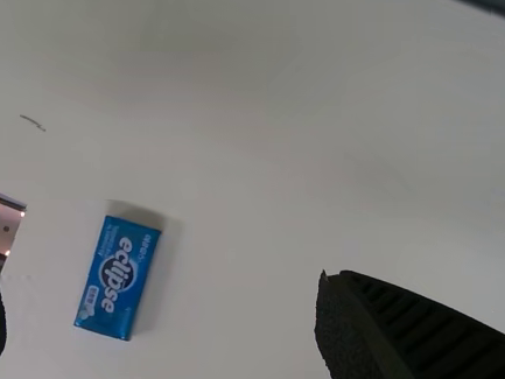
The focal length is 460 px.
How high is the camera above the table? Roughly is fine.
33cm
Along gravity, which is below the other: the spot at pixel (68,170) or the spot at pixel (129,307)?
The spot at pixel (68,170)
